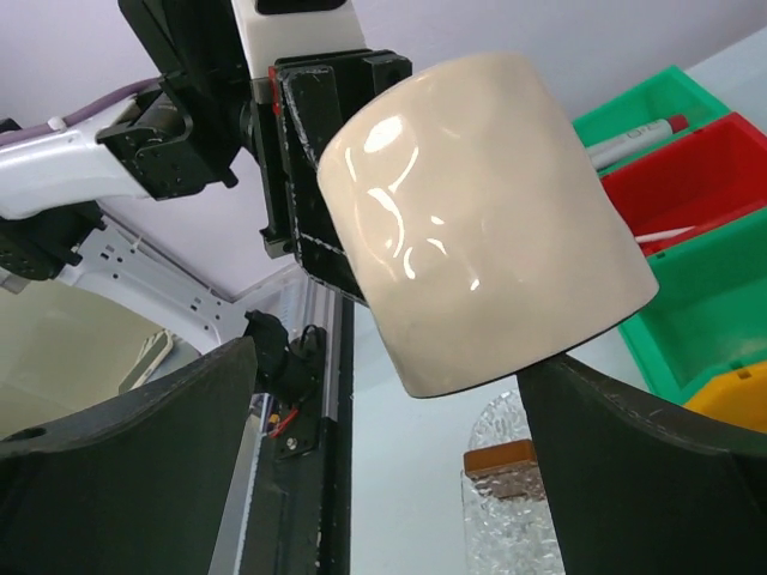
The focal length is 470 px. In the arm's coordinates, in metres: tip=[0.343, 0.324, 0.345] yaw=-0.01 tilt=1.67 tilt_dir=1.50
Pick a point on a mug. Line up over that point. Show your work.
Mug: pixel (494, 256)
Going straight down, the gripper lands at: (385, 343)
Offset right in the image ≈ 0.044 m
Offset up in the image ≈ -0.001 m
Image right, in the arm's axes = (cos(yaw), sin(yaw)) = (cos(-0.01), sin(-0.01)) = (1.000, -0.010)
Image up, in the arm's axes = (-sin(yaw), cos(yaw)) = (0.010, 1.000)
Move = offset right · image right + offset up · image up = 0.044 · (1.000, -0.010) + (-0.001) · (0.010, 1.000) = (0.044, -0.001) m
Target = tip + move = (0.343, 0.324) + (0.044, -0.001) = (0.387, 0.323) m
Length of the move = √(0.044² + (-0.001)²) = 0.044 m
Lined up before the move (within 0.02 m)? 0.044 ≥ 0.02, so no
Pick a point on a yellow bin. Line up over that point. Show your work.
Yellow bin: pixel (734, 398)
Going straight down, the gripper lands at: (385, 343)
Offset right in the image ≈ 0.120 m
Offset up in the image ≈ 0.082 m (as if seen from straight overhead; perspective puts the point's pixel below the landing spot)
Image right, in the arm's axes = (cos(yaw), sin(yaw)) = (cos(-0.01), sin(-0.01)) = (1.000, -0.010)
Image up, in the arm's axes = (-sin(yaw), cos(yaw)) = (0.010, 1.000)
Move = offset right · image right + offset up · image up = 0.120 · (1.000, -0.010) + 0.082 · (0.010, 1.000) = (0.121, 0.081) m
Target = tip + move = (0.343, 0.324) + (0.121, 0.081) = (0.464, 0.405) m
Length of the move = √(0.121² + 0.081²) = 0.146 m
Lined up before the move (within 0.02 m)? 0.146 ≥ 0.02, so no
